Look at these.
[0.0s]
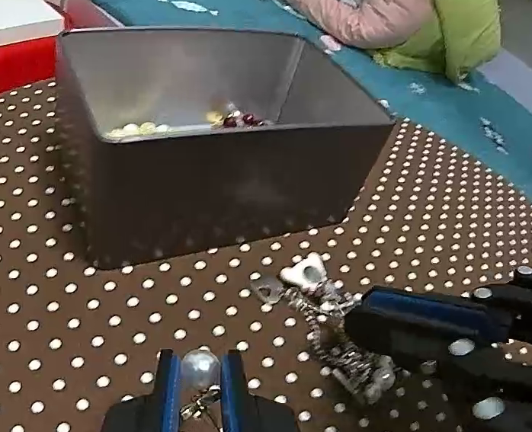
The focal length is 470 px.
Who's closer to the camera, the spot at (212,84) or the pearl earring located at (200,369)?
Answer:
the pearl earring located at (200,369)
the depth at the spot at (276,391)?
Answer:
roughly 17.5 cm
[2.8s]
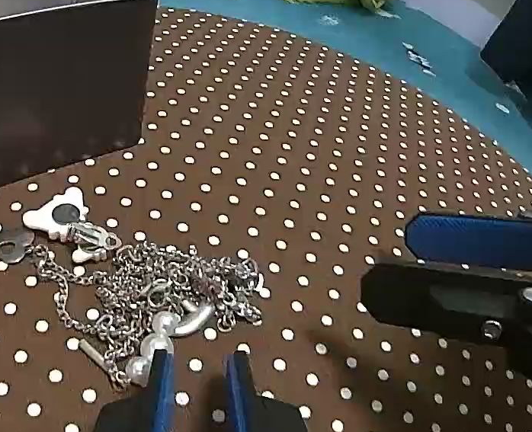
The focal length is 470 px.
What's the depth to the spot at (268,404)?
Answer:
roughly 9.6 cm
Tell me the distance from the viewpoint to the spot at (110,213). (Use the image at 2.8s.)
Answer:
roughly 16.4 cm
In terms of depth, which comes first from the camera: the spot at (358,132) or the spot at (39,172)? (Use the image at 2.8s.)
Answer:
the spot at (39,172)
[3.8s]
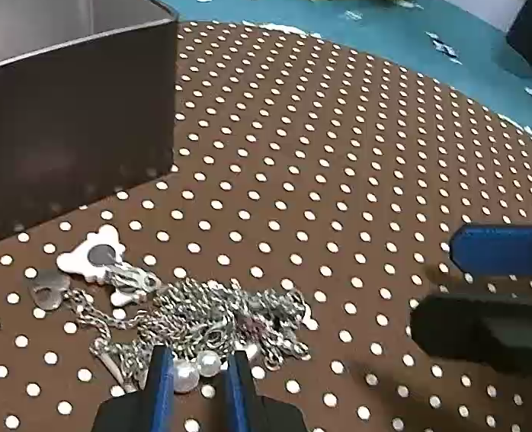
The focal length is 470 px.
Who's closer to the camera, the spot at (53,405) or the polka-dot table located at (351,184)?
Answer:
the spot at (53,405)
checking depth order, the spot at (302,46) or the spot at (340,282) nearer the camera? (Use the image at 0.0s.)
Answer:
the spot at (340,282)
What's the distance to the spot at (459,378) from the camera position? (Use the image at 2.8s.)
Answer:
roughly 15.6 cm
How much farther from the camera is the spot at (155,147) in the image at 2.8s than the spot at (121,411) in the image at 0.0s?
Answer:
10.4 cm
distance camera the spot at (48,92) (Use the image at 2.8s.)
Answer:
roughly 14.6 cm
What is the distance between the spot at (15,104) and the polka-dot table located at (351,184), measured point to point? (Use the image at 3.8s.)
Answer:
roughly 14.1 cm
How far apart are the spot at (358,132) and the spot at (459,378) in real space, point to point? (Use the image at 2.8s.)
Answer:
roughly 14.0 cm
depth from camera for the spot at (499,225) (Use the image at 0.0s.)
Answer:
roughly 31.9 cm
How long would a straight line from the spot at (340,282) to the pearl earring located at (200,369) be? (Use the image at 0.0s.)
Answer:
roughly 12.2 cm
